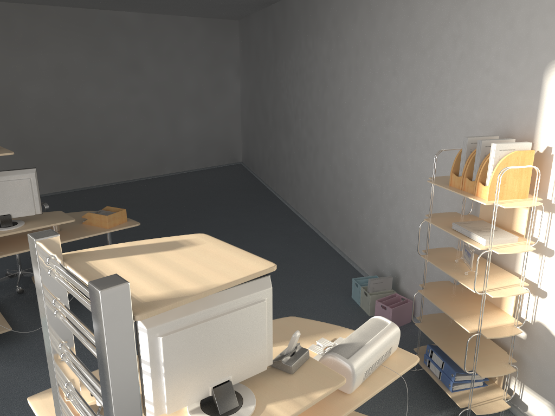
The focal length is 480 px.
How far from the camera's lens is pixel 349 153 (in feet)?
16.7

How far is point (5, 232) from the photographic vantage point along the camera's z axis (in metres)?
3.55

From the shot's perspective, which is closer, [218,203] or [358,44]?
[358,44]

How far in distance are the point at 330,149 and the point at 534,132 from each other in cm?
304

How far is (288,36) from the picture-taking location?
681cm

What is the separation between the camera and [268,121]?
324 inches

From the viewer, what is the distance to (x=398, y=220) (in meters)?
4.20

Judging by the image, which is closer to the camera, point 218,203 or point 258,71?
point 218,203

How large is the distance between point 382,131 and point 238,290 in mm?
3023

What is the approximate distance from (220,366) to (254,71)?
310 inches

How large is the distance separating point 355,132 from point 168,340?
3.75 meters

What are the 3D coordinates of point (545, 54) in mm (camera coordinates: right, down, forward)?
(1425, -814, 2555)

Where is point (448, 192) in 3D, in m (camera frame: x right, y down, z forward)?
(1.24, -0.12, 3.47)

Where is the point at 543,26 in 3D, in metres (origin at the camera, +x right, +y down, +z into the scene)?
(1.41, -0.97, 2.55)

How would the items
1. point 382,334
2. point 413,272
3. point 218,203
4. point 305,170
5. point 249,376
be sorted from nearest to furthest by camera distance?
1. point 249,376
2. point 382,334
3. point 413,272
4. point 305,170
5. point 218,203

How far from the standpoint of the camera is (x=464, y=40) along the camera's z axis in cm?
317

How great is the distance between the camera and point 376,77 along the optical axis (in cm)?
438

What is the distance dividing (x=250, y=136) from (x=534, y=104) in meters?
7.35

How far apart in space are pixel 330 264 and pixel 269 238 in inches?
42.3

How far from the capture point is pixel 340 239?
554cm

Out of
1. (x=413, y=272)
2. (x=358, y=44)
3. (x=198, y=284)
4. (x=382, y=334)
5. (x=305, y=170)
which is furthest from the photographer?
(x=305, y=170)

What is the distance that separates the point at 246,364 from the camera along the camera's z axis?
1.76 m
